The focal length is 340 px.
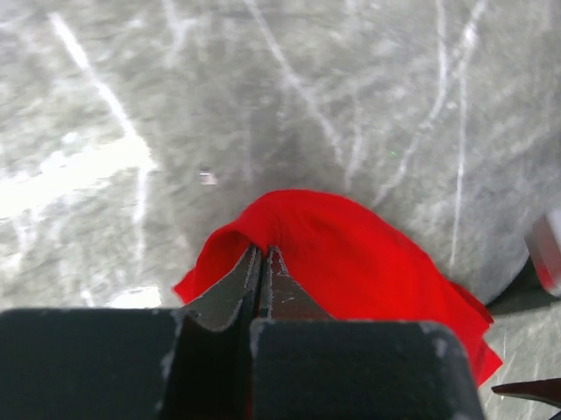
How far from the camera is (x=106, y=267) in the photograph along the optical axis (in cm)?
22.6

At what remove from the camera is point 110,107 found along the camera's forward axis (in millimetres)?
209

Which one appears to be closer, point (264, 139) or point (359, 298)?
point (264, 139)

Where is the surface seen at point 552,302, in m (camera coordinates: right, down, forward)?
(0.220, 0.073, 0.273)

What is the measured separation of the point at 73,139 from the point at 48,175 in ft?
0.087

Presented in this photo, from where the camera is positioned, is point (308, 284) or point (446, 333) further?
point (308, 284)

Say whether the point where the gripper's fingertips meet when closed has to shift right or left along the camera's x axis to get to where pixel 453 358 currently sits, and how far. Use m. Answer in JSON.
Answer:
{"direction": "right", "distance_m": 0.022}

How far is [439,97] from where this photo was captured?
10.72 inches

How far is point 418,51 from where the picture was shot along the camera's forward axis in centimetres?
26.0

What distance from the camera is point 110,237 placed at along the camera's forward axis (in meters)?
0.223

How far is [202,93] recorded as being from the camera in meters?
0.222

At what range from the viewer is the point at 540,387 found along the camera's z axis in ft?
0.774

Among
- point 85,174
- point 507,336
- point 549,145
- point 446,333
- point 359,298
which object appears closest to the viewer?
point 446,333

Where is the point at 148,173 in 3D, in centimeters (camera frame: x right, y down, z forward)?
(-8.5, -2.5, 22.2)

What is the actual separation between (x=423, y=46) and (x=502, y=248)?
0.660 feet

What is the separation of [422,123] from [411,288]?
132 millimetres

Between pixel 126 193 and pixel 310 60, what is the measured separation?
6.05 inches

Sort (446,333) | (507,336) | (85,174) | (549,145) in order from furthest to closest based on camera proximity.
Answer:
(507,336) > (549,145) > (85,174) > (446,333)

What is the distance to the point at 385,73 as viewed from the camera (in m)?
0.255

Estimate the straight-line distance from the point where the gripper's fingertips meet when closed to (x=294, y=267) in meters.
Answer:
0.097

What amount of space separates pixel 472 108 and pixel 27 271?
0.349 metres

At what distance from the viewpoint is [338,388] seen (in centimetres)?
3.0

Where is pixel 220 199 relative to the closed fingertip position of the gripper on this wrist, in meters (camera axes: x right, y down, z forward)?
(-0.035, -0.026, 0.089)

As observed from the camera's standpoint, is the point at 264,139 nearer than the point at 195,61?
No

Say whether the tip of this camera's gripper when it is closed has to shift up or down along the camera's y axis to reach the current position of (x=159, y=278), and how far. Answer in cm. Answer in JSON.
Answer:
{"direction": "down", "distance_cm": 2.8}

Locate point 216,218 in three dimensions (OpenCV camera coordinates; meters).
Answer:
(-0.044, 0.004, 0.240)

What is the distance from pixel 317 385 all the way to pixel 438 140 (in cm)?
29.0
